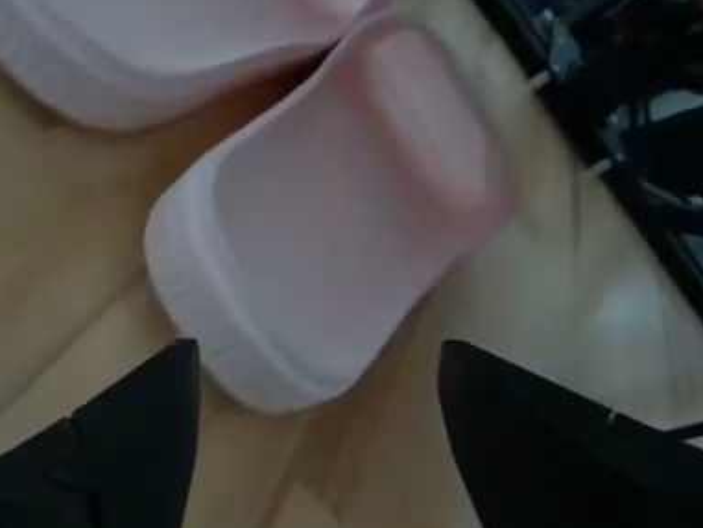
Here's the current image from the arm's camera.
### Next, the distance between pixel (x=34, y=396) and pixel (x=106, y=488). Report lengths in inches. Number only.
3.0

### what is the distance from camera to pixel (x=211, y=456) minus the distance to pixel (x=106, y=488)
Report lengths in inches. Number only.
3.6

### Out of pixel (x=126, y=65) and pixel (x=530, y=87), which is closer in?
pixel (x=126, y=65)

### I need to know which is nearer the camera, pixel (x=34, y=396) or pixel (x=694, y=407).
pixel (x=34, y=396)

### Tell me how far it is between pixel (x=211, y=456) and pixel (x=572, y=194). Report lengths in inches. Number only.
17.6

### Where along the depth axis is pixel (x=572, y=194), counting from the camera? Report lengths in inches. Number only.
20.7

